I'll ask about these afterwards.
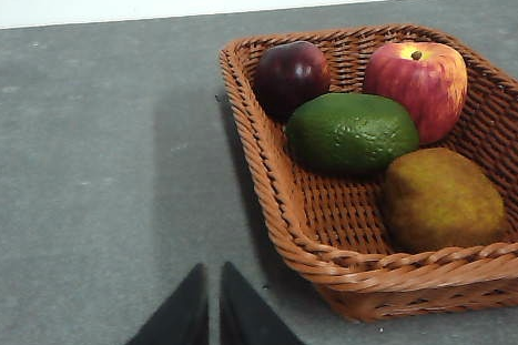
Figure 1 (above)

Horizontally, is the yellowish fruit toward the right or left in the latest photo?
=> Right.
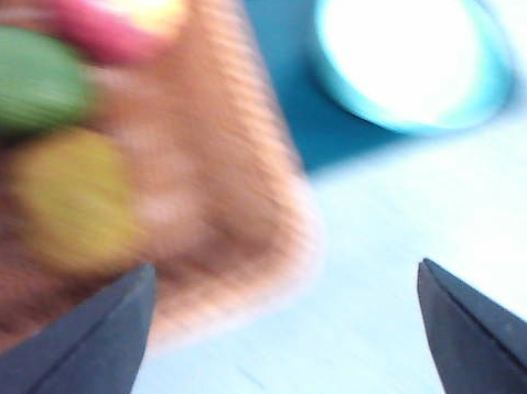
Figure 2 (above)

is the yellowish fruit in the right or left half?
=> Left.
